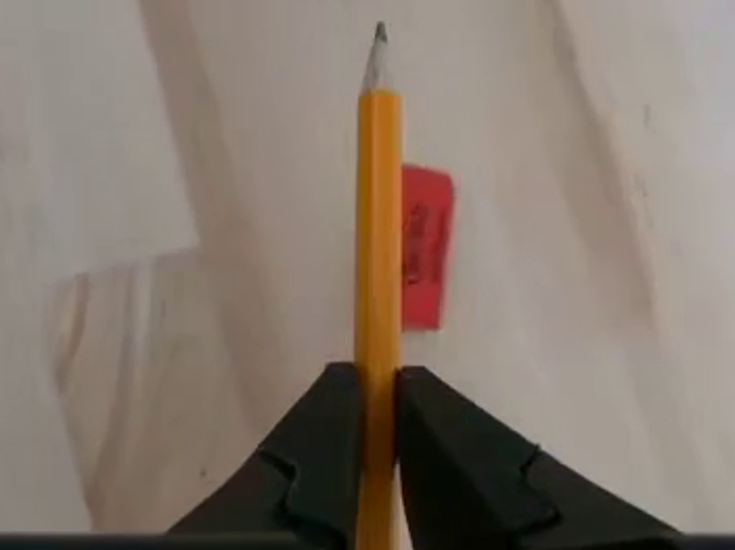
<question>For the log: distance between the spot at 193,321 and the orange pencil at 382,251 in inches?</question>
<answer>4 inches.</answer>
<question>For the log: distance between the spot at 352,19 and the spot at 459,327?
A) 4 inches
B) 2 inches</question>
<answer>A</answer>
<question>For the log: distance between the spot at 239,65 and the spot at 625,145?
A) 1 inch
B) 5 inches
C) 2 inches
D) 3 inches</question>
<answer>B</answer>
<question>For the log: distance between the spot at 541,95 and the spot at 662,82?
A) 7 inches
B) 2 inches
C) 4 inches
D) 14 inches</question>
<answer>B</answer>
